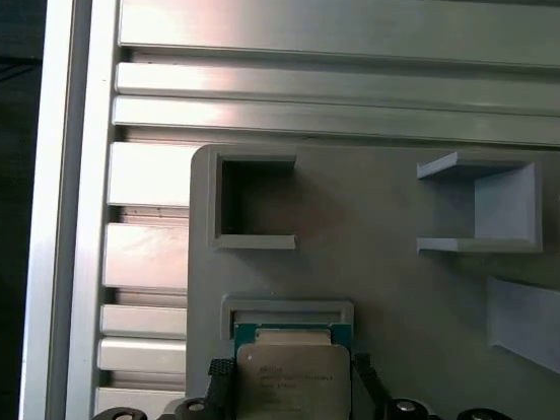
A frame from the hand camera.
### Which is nearer in depth, the chip at column 292, row 392 or point column 449, row 64?
The chip at column 292, row 392 is nearer the lens.

### Which is nearer in depth, point column 321, row 115 or point column 9, row 216?
Point column 321, row 115 is nearer the lens.

### how far is it the chip at column 292, row 392 to point column 165, row 156
Give it in centimeters. Round it.
Best guess: 12 cm.

